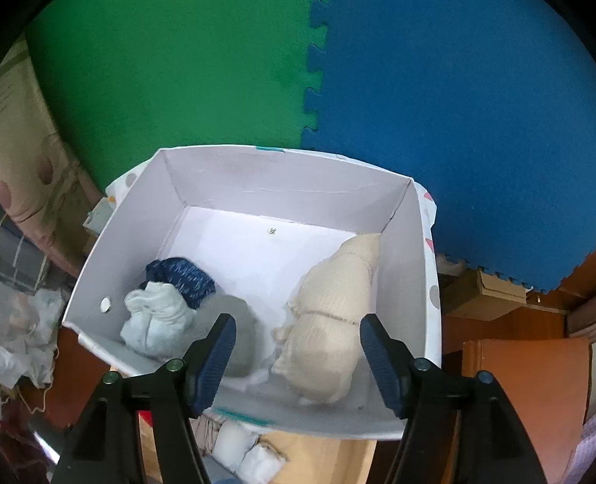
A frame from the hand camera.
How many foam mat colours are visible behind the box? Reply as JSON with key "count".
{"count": 2}

Estimate how far from the lens the white box @ (267, 176) is. Use metres. A rough figure will do.
0.25 m.

How far into the scene is the surface at (467, 396), counting from the camera? Use metres. A rough figure will do.
0.05 m.

How do the navy roll @ (182, 280) and the cream rolled garment @ (328, 314) compare, which is closer to the camera?
The cream rolled garment.

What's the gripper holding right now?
nothing, jaws are open

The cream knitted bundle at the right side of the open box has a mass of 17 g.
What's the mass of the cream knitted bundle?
17 g

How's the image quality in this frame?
Reasonably lit but a bit soft, with dark corners.

